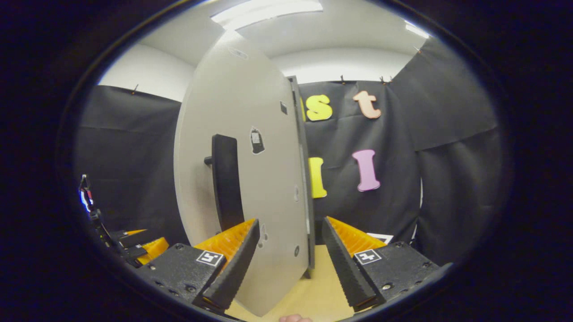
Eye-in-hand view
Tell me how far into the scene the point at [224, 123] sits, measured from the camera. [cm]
Roughly 17.6 cm from the viewpoint.
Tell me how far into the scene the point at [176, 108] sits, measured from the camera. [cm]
Roughly 76.9 cm from the viewpoint.
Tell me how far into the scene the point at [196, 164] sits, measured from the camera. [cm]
Roughly 13.2 cm from the viewpoint.
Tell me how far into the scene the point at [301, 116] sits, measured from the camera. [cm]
Roughly 43.8 cm from the viewpoint.
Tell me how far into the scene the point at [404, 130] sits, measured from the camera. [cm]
Roughly 67.1 cm from the viewpoint.
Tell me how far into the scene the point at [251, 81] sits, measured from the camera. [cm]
Roughly 23.8 cm from the viewpoint.
